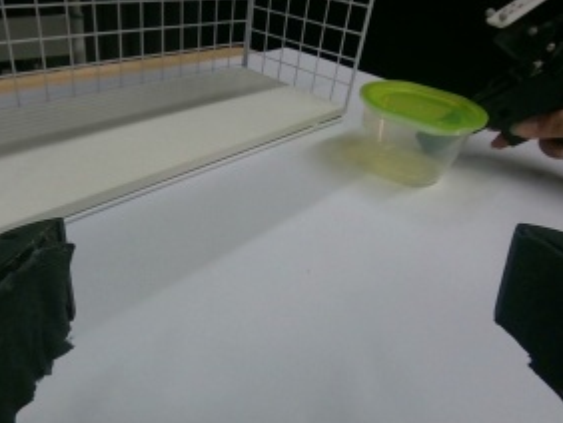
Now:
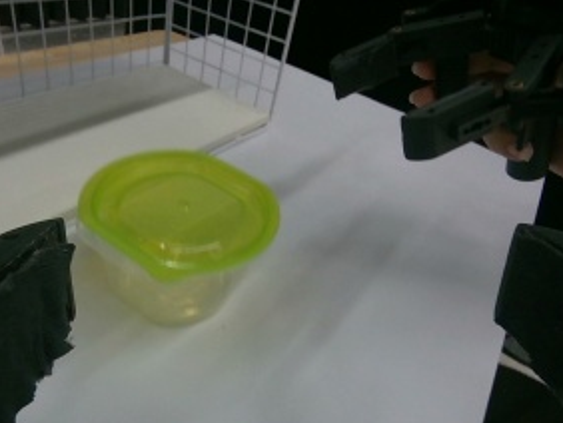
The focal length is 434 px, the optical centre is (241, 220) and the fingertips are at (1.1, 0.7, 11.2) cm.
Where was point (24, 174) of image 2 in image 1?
[125, 144]
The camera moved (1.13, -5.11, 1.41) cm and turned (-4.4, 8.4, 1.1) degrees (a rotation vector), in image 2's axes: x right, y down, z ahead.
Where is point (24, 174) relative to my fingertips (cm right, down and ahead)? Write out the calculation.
In image 1: (125, 144)
Lens distortion: small
Without the rotation = (125, 144) rotated by (4.4, -8.4, -1.1) degrees = (49, 107)
Shift in y = 107 - 174 = -67 px
Pixels from centre = 107 - 220 = -113 px
Depth = (focal length * move down - pixels from centre * move ahead) / shift = (434 * (-5.11) - (-113) * 1.41) / (-67) = (-2217.74 - (-159.33)) / (-67) = -2058.41 / (-67) = 30.7 cm
Right of the camera = (x - centre x) * depth / focal length = (24 - 241) * 30.7 / 434 = -15.3 cm
Down from the camera = (y - centre y) * depth / focal length = (174 - 220) * 30.7 / 434 = -3.3 cm
From the fingertips = (right, down, depth) - fingertips = (-15.3, -3.3, 30.7) - (1.1, 0.7, 11.2) = (-16.4, -4.0, 19.5) cm
Would closing now pinch that exact spot? no
